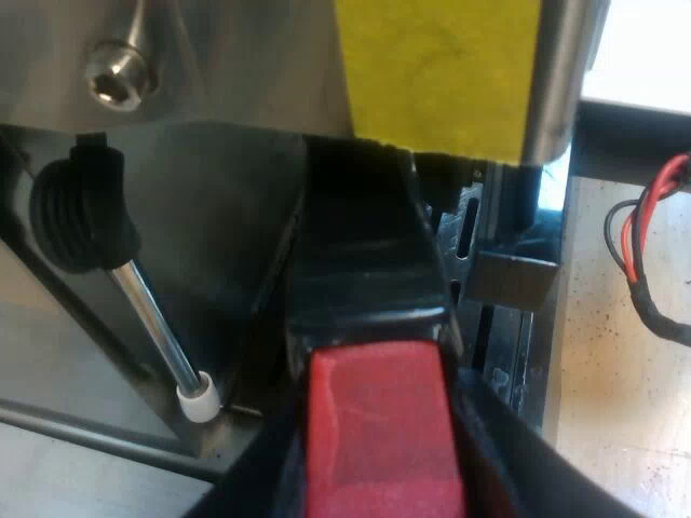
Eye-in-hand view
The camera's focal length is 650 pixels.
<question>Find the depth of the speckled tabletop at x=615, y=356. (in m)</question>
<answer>0.322 metres</answer>
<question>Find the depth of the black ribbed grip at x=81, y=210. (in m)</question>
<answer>0.153 metres</answer>
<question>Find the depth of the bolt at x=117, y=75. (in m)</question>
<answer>0.099 metres</answer>
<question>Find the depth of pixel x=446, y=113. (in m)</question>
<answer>0.091 metres</answer>
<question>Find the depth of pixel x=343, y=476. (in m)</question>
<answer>0.094 metres</answer>
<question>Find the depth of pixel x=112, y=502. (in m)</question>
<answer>0.252 metres</answer>
